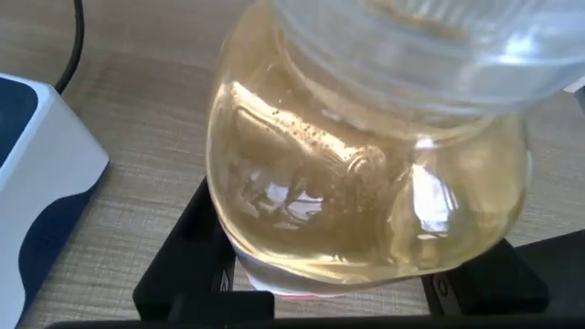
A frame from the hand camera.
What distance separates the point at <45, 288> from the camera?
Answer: 5.4 inches
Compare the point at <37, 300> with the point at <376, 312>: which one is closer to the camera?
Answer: the point at <37, 300>
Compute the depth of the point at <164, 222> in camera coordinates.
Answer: 6.4 inches
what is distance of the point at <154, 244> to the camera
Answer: 6.1 inches
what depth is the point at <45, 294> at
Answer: 5.3 inches
